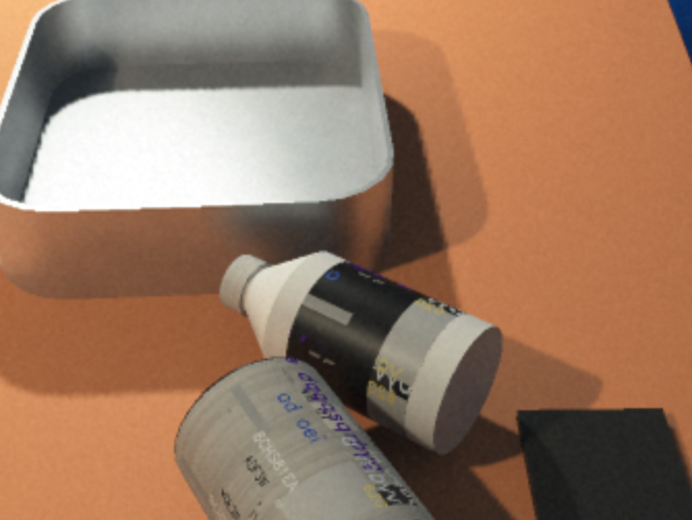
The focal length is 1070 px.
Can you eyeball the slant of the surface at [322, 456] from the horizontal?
About 4°.
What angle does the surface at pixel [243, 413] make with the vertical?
About 69°.
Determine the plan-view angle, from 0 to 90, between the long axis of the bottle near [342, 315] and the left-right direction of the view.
About 34°.
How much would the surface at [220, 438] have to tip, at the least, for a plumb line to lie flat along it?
About 48°.
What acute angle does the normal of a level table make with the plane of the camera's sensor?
About 39°.
